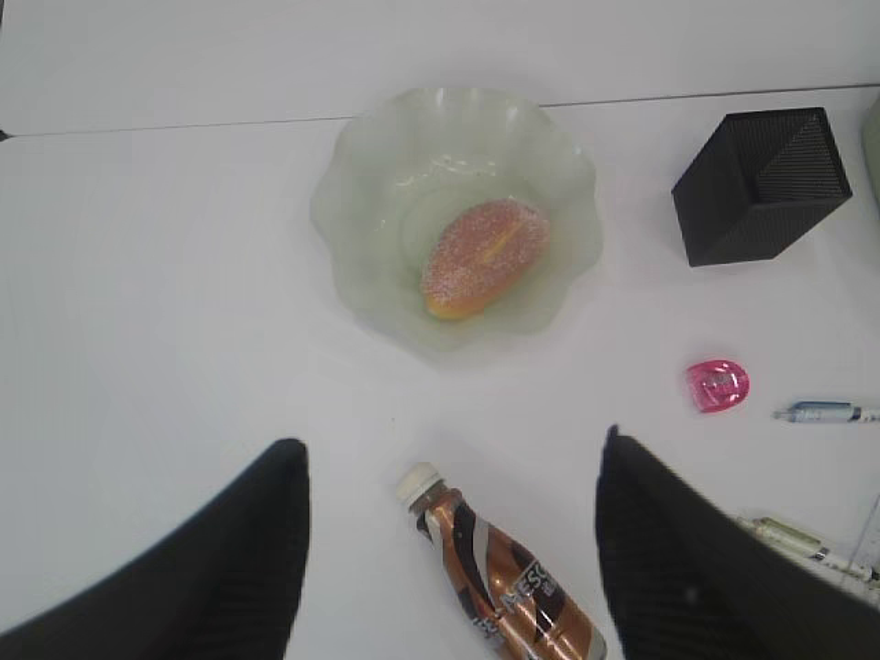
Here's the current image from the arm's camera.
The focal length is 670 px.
From one end to the other, the bread seen at (497, 239) is roughly 10.8 cm.
